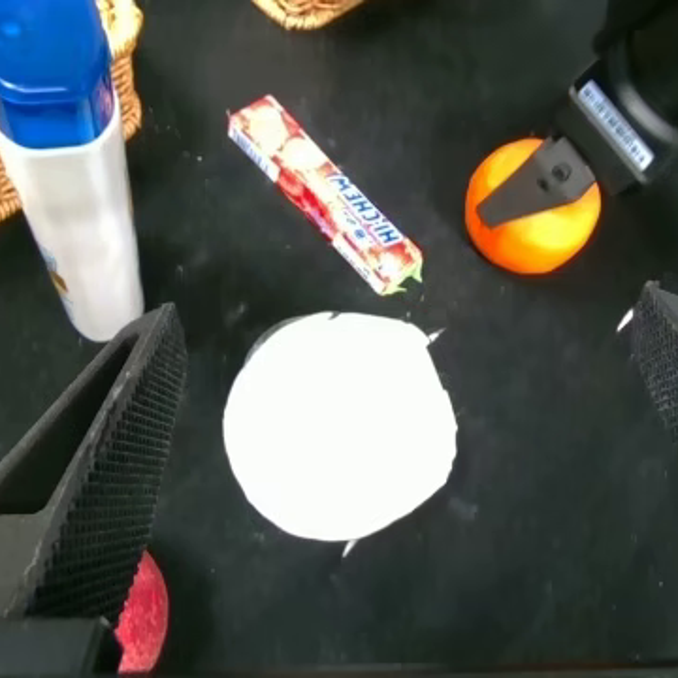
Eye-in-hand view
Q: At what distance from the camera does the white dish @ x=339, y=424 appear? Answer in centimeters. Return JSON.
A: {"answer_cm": 27.0}
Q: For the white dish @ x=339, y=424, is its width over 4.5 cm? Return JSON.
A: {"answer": true}
